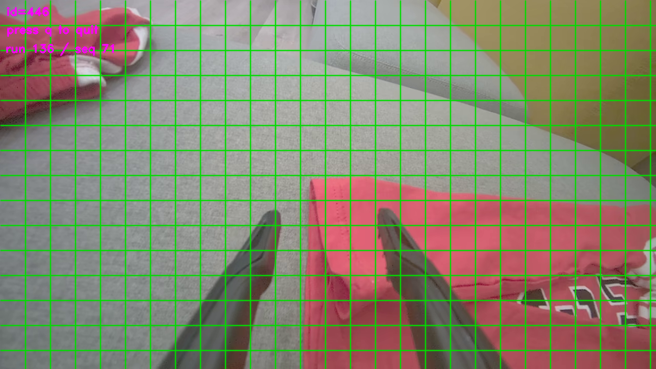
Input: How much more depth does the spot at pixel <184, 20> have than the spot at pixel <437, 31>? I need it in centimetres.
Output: 43.9
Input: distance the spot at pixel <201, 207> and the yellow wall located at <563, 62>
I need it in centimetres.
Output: 88.7
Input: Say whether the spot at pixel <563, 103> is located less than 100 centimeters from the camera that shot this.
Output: Yes
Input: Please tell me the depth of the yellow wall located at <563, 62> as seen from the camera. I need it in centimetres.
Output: 60.4
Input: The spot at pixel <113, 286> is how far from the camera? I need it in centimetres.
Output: 11.4
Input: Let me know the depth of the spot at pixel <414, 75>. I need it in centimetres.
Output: 54.2
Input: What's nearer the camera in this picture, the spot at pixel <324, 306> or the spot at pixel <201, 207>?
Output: spot at pixel <324, 306>
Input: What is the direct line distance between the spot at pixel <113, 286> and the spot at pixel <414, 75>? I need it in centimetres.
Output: 59.9
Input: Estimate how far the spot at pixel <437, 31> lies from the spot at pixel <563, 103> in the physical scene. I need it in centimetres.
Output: 38.3
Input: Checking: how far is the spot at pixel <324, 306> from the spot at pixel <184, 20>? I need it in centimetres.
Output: 151.4
